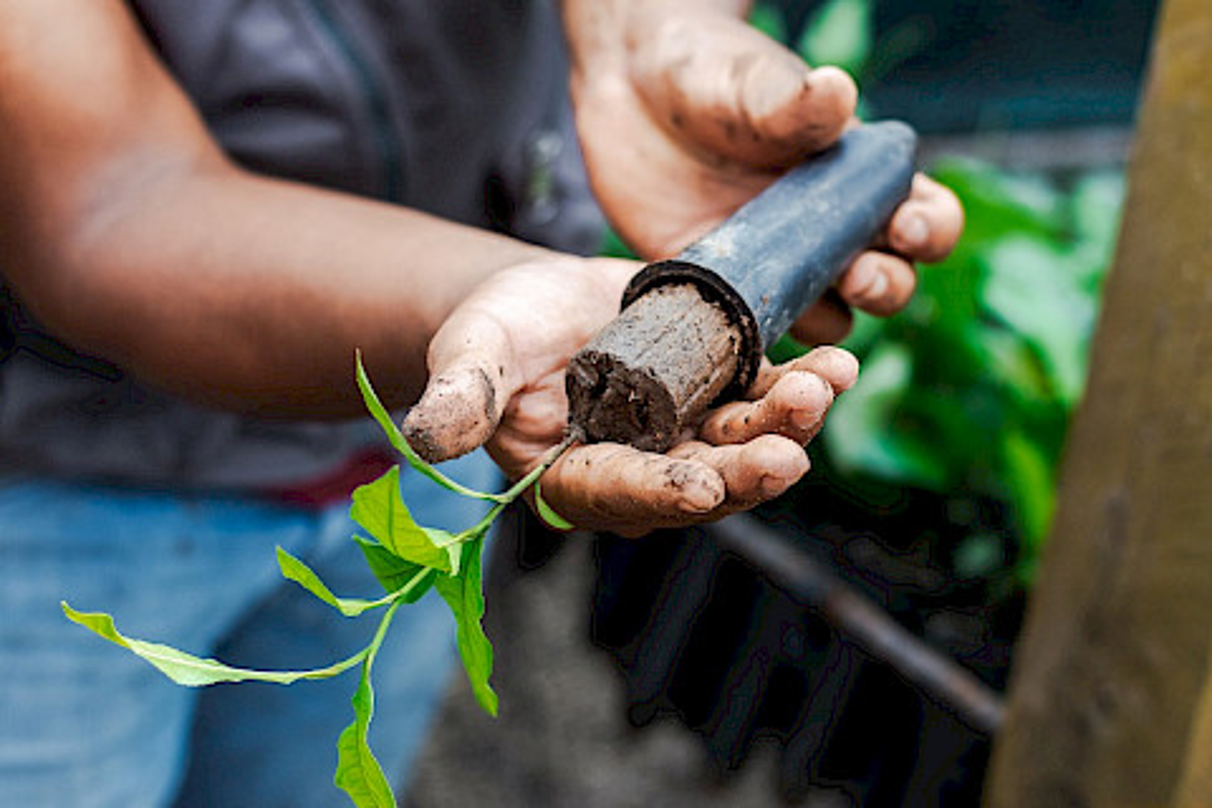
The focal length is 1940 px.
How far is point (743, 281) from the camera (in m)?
0.620
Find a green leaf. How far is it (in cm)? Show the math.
Position in the image: (195, 665)
Edges: (64, 612), (347, 670)
Apparent span = sqrt((347 - 64)^2 + (670 - 612)^2) = 289 px
Physical span ≈ 8.0 cm
Distance = focal length * physical span / apparent span = 1940 * 8.0 / 289 = 53.7 cm
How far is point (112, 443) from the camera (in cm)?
72.7
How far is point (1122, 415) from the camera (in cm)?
76.4
